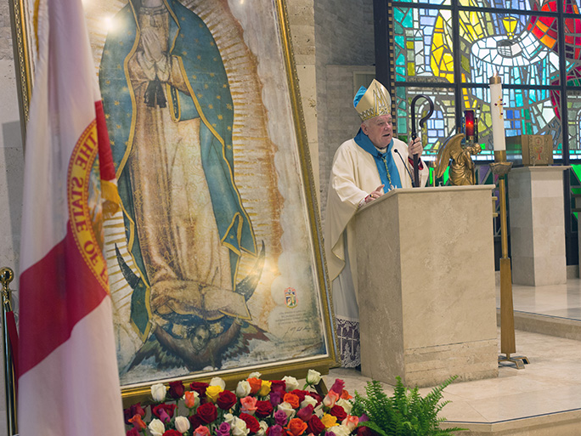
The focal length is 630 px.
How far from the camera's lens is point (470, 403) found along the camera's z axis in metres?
3.09

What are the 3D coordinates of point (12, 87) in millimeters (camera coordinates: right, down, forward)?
(-1247, -586, 2810)

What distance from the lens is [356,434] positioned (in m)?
2.52

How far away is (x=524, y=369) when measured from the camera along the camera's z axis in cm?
384

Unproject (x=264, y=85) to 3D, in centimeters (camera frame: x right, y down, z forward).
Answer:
(-13, -65, 306)

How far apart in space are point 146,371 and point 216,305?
0.41m

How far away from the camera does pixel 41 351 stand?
1.37 metres

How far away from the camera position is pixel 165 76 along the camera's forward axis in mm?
2832

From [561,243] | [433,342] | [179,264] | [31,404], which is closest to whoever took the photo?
[31,404]

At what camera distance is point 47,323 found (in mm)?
1378

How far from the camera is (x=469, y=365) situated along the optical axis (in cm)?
343

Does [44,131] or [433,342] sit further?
[433,342]

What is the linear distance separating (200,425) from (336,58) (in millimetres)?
8966

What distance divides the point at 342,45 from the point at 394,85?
2.26 metres

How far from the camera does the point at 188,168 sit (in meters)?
2.81

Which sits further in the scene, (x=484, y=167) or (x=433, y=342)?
(x=484, y=167)

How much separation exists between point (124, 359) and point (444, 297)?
1716mm

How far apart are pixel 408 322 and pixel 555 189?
18.2ft

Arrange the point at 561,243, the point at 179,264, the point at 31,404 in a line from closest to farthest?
1. the point at 31,404
2. the point at 179,264
3. the point at 561,243

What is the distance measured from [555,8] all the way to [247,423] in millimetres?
9114

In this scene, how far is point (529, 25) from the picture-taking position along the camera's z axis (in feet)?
30.4

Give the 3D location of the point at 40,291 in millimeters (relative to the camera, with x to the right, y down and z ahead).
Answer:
(-548, 162, 1374)

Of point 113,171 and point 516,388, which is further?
point 516,388
